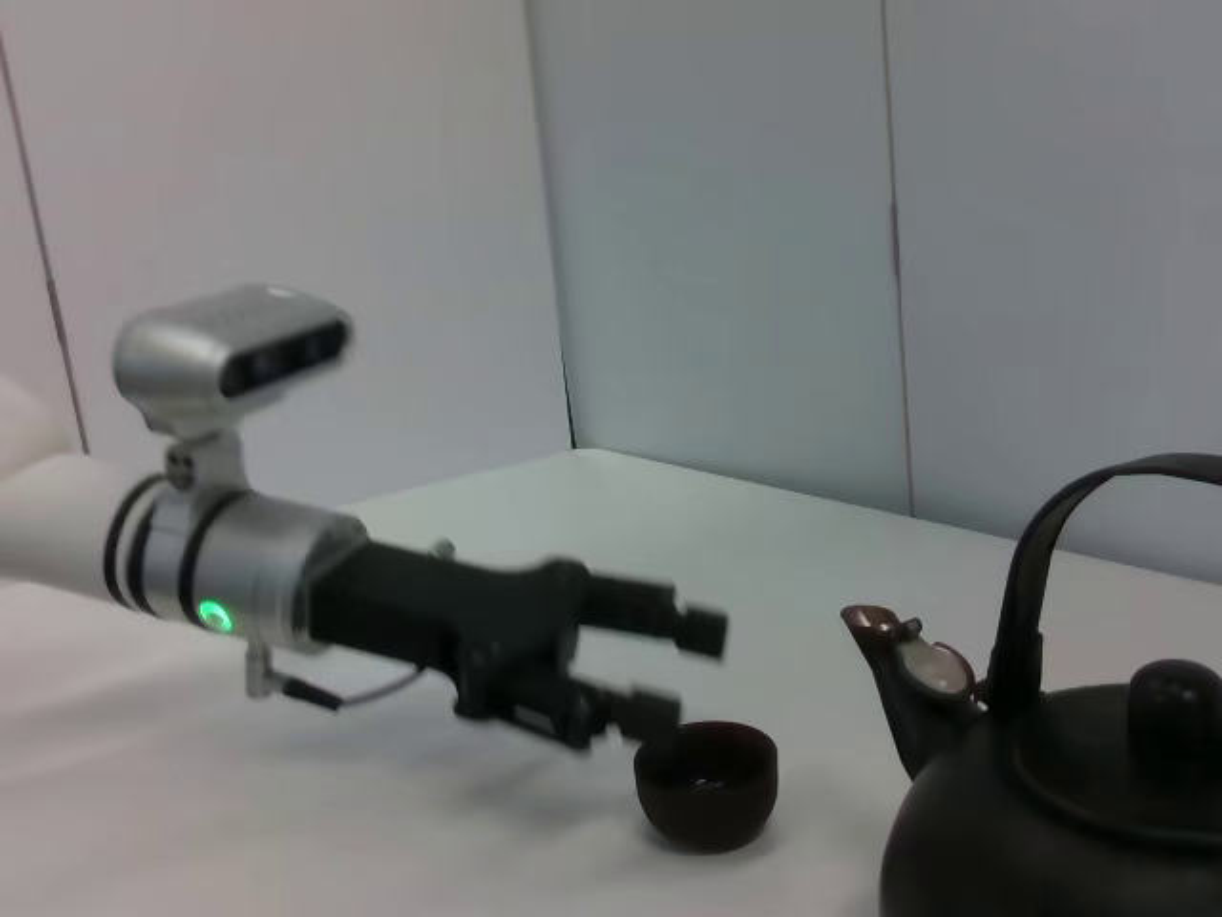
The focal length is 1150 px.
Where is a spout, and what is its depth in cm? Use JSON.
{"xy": [927, 682], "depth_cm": 31.3}
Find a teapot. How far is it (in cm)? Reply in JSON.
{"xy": [1058, 803], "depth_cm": 23.8}
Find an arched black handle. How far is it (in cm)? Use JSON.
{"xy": [1016, 667], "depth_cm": 28.3}
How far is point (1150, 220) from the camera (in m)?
0.590
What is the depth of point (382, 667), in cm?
59.4
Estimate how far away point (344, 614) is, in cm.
41.5
